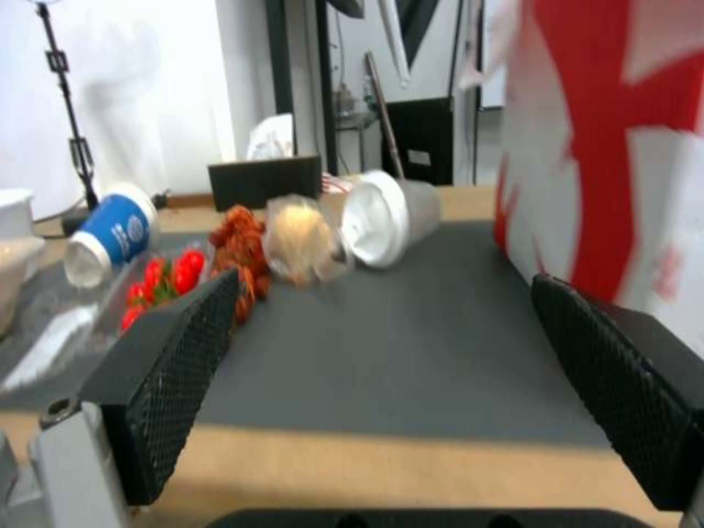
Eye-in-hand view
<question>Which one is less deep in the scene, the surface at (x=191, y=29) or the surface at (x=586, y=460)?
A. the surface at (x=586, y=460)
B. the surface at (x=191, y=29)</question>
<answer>A</answer>
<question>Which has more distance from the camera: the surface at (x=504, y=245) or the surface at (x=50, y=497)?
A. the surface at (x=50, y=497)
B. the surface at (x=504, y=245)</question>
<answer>B</answer>
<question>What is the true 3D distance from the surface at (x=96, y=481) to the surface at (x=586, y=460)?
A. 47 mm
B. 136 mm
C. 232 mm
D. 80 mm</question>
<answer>C</answer>
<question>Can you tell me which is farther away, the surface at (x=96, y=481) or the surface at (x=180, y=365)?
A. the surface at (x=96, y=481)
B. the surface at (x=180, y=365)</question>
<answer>B</answer>
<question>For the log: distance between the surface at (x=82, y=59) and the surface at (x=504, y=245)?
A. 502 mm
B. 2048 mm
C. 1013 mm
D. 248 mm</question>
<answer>C</answer>
